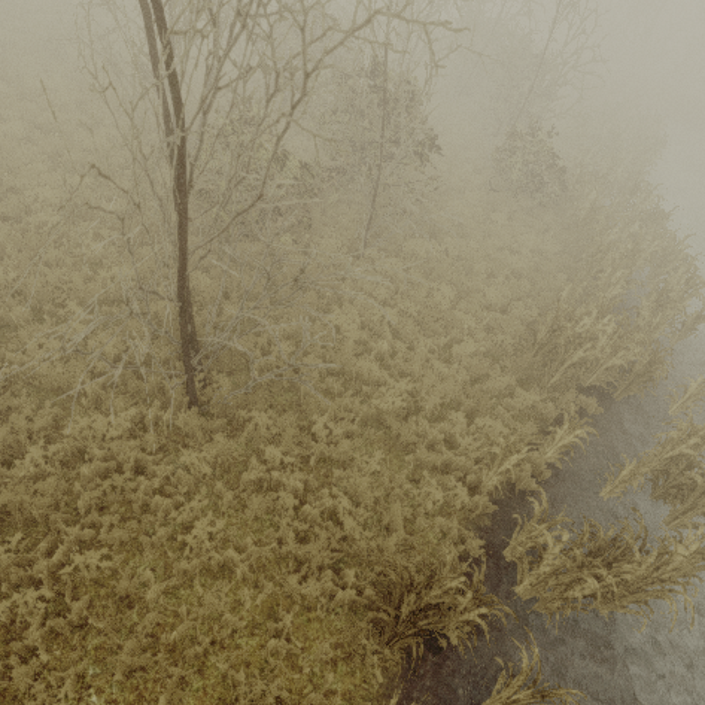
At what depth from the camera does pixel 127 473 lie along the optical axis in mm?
6597

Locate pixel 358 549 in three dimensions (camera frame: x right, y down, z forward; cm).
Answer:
(12, 272, 687)

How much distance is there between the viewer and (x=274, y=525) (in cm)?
701

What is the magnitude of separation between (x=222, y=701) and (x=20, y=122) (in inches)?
525

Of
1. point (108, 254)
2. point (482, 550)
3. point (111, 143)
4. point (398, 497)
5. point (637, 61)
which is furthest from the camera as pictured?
point (637, 61)

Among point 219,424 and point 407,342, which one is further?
point 407,342

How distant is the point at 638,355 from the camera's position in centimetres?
969

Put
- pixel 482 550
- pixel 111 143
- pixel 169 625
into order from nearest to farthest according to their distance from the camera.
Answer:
pixel 169 625 < pixel 482 550 < pixel 111 143

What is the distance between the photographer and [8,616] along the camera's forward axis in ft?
19.0

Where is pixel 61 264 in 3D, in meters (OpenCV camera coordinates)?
(-5.44, -1.70, 9.33)

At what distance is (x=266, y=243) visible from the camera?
7.77 meters

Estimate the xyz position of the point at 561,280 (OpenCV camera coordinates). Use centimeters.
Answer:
(543, -187, 1188)

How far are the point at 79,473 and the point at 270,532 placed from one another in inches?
108

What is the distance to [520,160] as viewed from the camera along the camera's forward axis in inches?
568

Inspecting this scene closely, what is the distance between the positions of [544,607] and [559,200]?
1370 centimetres

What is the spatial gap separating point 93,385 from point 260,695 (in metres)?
4.80

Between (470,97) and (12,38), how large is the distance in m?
19.3

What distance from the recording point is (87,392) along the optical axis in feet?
24.5

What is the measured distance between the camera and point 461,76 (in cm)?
2151

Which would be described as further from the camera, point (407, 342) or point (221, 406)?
point (407, 342)

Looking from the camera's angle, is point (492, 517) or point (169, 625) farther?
point (492, 517)

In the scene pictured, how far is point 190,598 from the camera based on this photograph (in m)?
6.21
